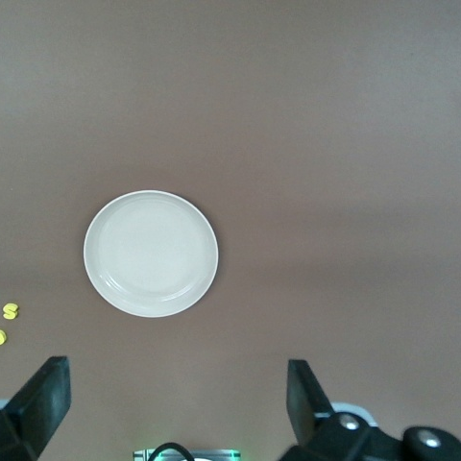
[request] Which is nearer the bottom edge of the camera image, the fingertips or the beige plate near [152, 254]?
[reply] the fingertips
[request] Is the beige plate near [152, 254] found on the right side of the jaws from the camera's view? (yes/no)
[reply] no
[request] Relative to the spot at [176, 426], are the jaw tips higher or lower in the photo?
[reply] higher
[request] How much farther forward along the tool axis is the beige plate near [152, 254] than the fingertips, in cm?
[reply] 40.7 cm
